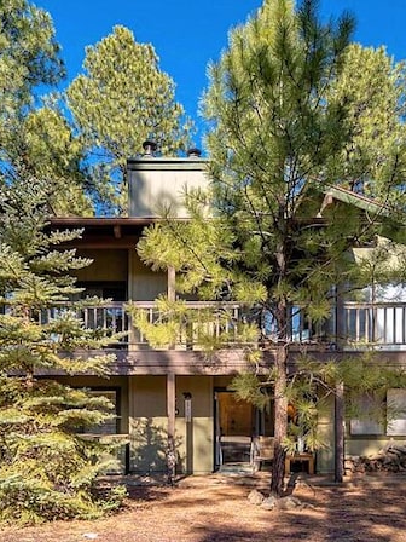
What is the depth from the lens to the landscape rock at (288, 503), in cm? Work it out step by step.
Edge pixels: (277, 503), (301, 501)
True size across the view ≈ 34.6 cm
Size in pixels = √((301 − 277)² + (503 − 501)²) = 24 px
Focal length ≈ 550 px
Distance from the camera = focal length × true size / size in pixels = 550 × 34.6 / 24 = 792.9 cm
